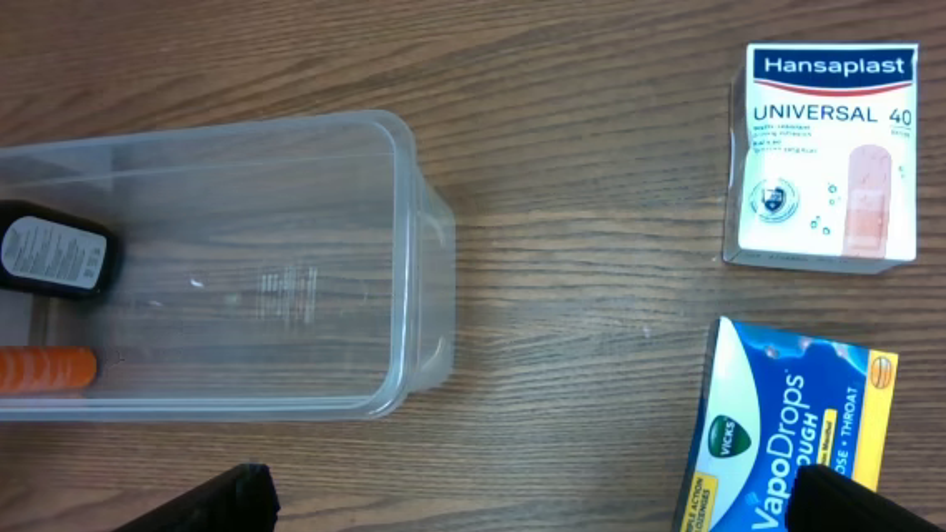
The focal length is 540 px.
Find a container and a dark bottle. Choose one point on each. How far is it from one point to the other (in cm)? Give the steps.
Container: at (271, 316), depth ≈ 34.0 cm
Dark bottle: at (60, 250), depth ≈ 32.0 cm
Offset across the image ≈ 12.5 cm
Depth offset = 34.0 − 32.0 = 2.0 cm
Straight-line distance = √(offset across the image² + depth offset²) = √(12.5² + 2.0²) = 12.7 cm
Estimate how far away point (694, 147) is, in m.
0.306
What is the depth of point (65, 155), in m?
0.265
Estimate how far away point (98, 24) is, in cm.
40.1
